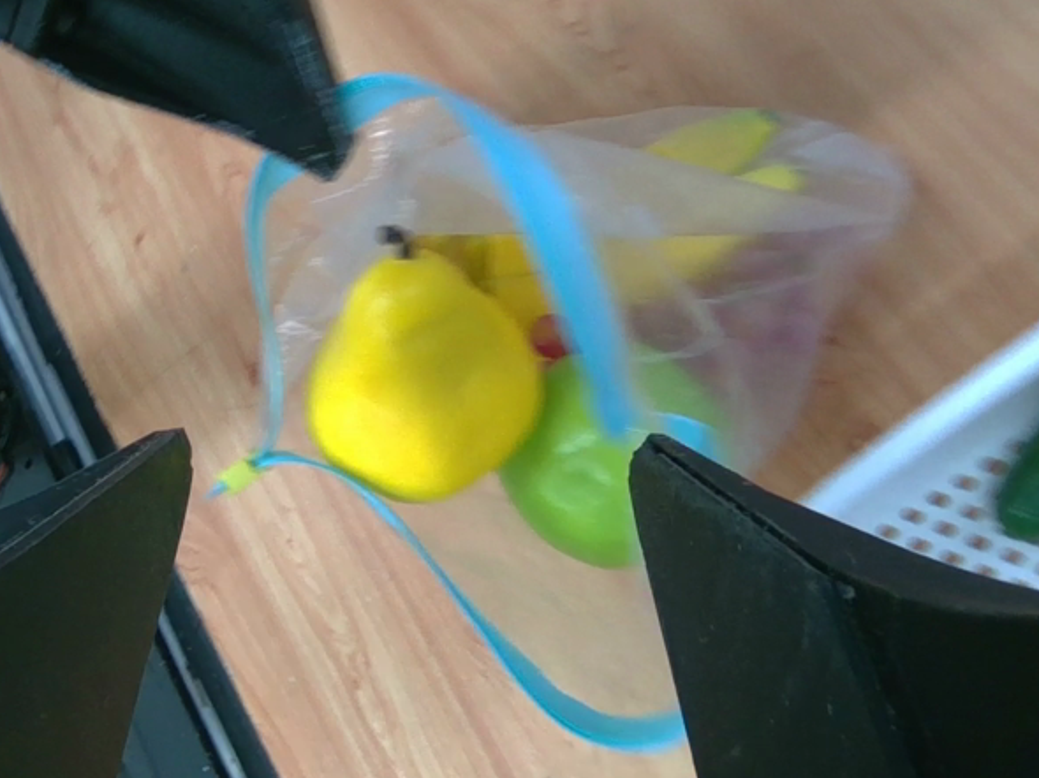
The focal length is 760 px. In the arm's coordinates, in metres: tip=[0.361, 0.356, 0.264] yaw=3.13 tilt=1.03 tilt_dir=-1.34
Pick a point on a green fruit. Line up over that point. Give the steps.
Green fruit: at (566, 472)
Spot straight below the gripper: (520, 444)
Offset right in the picture ≈ 0.011 m
Offset up in the picture ≈ -0.009 m
Picture right, in the arm's axes = (cos(yaw), sin(yaw)) = (cos(3.13), sin(3.13)) = (-1.000, 0.012)
Picture up, in the arm's axes = (-sin(yaw), cos(yaw)) = (-0.012, -1.000)
Move = offset right × picture right + offset up × picture up = 0.011 × (-1.000, 0.012) + (-0.009) × (-0.012, -1.000) = (-0.011, 0.009) m
Goal = tip + move = (0.361, 0.356) + (-0.011, 0.009) = (0.350, 0.365) m
Distance to move = √((-0.011)² + 0.009²) = 0.014 m
Lined up before the move (within 0.02 m)? 0.014 < 0.02, so yes
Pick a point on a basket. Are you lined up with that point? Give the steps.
Basket: at (909, 493)
Spot straight below the gripper: (520, 444)
Offset right in the picture ≈ 0.133 m
Offset up in the picture ≈ -0.021 m
Picture right, in the arm's axes = (cos(yaw), sin(yaw)) = (cos(3.13), sin(3.13)) = (-1.000, 0.012)
Picture up, in the arm's axes = (-sin(yaw), cos(yaw)) = (-0.012, -1.000)
Move = offset right × picture right + offset up × picture up = 0.133 × (-1.000, 0.012) + (-0.021) × (-0.012, -1.000) = (-0.133, 0.023) m
Goal = tip + move = (0.361, 0.356) + (-0.133, 0.023) = (0.228, 0.379) m
Distance to move = √((-0.133)² + 0.023²) = 0.135 m
Lined up (within 0.02 m)? 0.135 ≥ 0.02, so no
